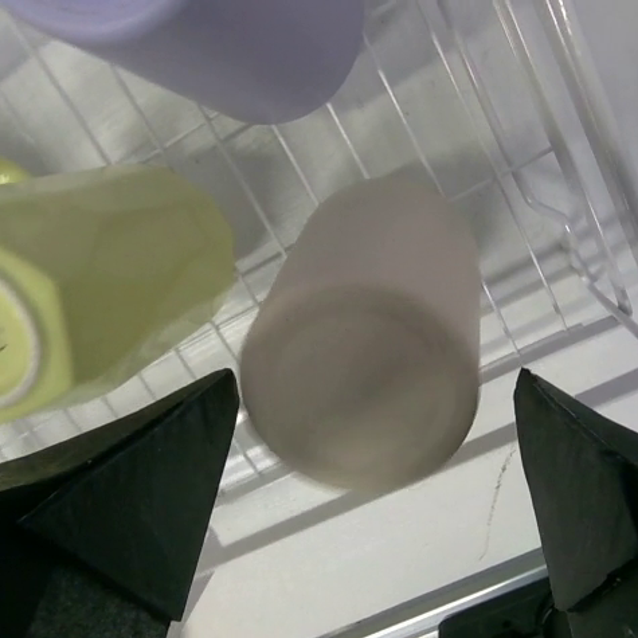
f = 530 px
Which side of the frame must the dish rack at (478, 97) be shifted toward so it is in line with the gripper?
Left

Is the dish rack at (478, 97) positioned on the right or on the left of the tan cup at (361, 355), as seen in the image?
Right

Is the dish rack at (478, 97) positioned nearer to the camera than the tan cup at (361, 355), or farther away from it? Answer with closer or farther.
Farther

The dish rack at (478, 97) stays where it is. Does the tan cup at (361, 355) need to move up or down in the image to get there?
Up

